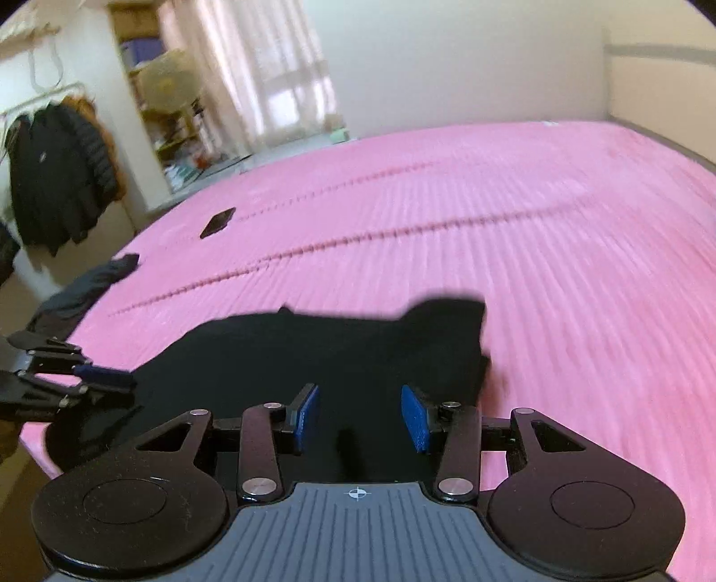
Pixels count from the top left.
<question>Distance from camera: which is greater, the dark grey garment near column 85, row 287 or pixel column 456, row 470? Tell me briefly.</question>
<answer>That's the dark grey garment near column 85, row 287.</answer>
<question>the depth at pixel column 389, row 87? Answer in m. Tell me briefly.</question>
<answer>1.160 m, roughly.</answer>
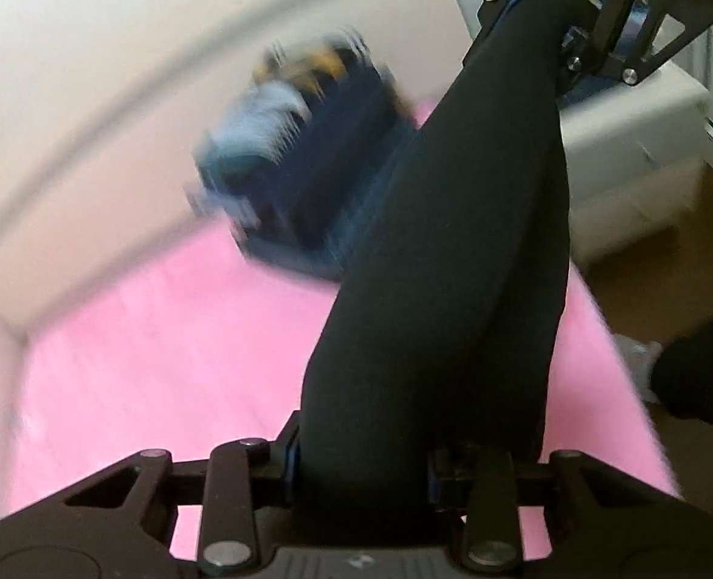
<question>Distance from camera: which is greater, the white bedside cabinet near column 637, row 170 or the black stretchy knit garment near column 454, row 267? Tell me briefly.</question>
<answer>That's the white bedside cabinet.</answer>
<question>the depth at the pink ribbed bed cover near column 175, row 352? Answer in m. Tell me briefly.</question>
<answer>0.862 m, roughly.</answer>
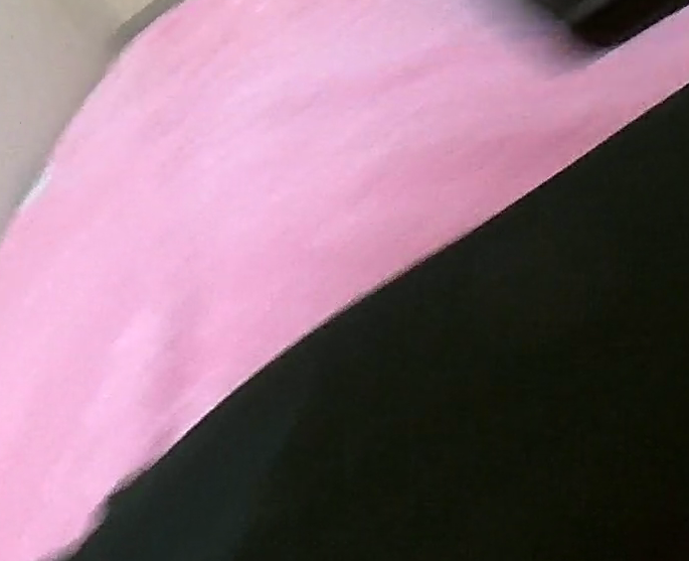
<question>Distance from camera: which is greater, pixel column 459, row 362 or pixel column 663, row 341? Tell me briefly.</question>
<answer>That's pixel column 459, row 362.</answer>
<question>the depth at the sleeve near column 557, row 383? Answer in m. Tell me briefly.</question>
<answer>0.196 m, roughly.</answer>
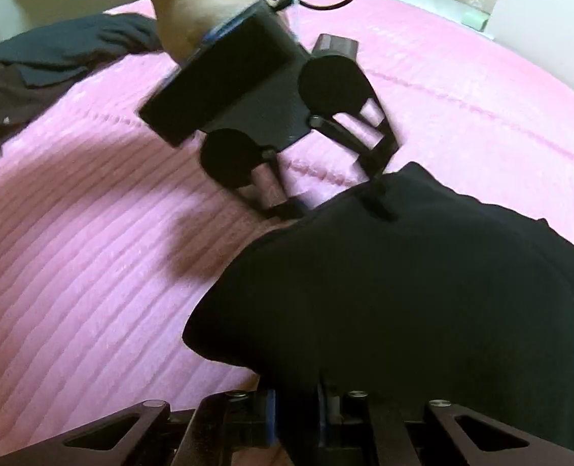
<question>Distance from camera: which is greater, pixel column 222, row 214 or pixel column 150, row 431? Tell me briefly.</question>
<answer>That's pixel column 222, row 214.</answer>
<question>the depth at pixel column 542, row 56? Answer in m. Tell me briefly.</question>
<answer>0.904 m, roughly.</answer>
